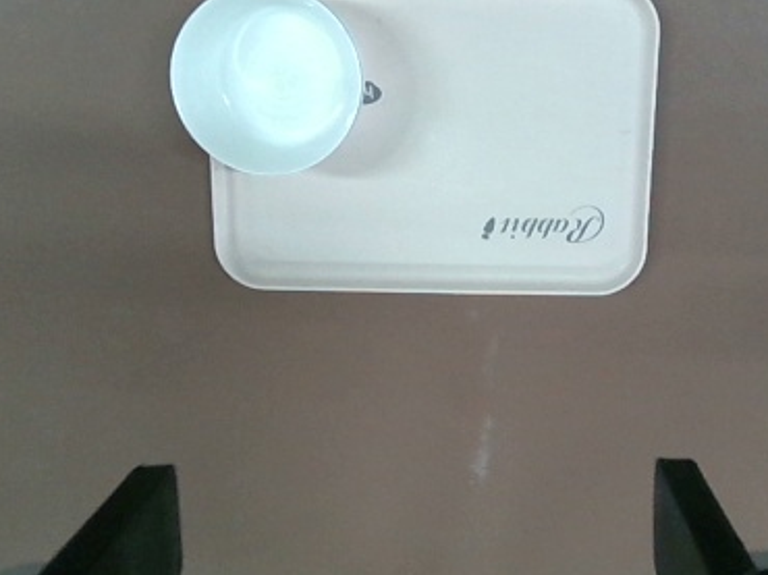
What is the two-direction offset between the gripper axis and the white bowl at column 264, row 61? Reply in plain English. The sideways and vertical offset from the gripper's axis to the white bowl at column 264, row 61 is 12.8cm to the left and 10.4cm up.
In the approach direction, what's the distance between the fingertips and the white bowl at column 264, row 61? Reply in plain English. Along the gripper's pointing direction, the white bowl at column 264, row 61 lies ahead of the fingertips by 38.3cm.
